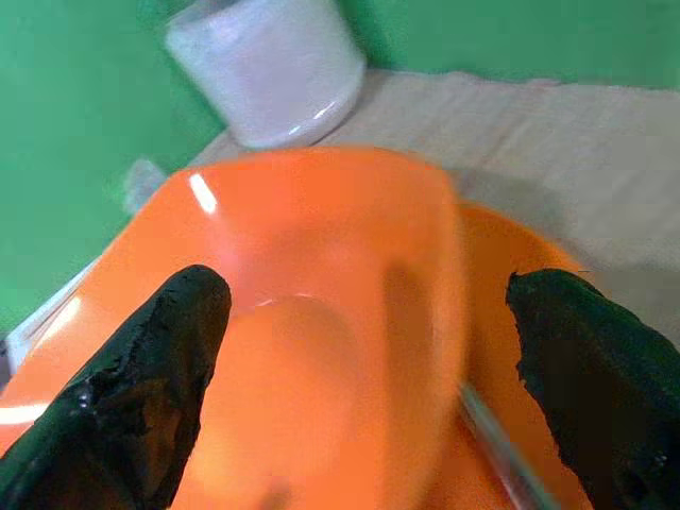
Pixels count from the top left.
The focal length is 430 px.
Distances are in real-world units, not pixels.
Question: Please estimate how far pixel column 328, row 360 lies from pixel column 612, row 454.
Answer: approx. 0.111 metres

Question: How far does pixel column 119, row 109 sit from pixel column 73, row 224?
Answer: approx. 0.098 metres

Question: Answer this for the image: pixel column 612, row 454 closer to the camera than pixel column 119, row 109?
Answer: yes

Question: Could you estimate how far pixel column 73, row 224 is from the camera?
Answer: approx. 0.338 metres

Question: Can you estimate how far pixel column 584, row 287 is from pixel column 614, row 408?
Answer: approx. 0.022 metres

